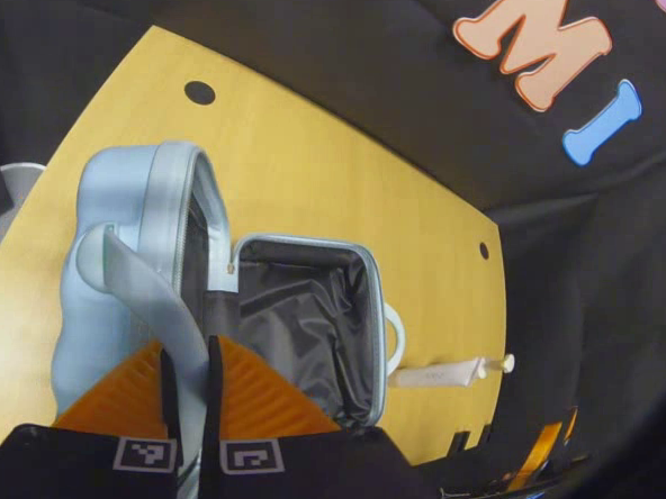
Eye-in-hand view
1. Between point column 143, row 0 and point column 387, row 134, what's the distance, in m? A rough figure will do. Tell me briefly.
About 0.59 meters.
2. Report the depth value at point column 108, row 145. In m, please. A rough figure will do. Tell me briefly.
0.38 meters from the camera.
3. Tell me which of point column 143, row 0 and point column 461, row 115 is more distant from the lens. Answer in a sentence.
That would be point column 461, row 115.
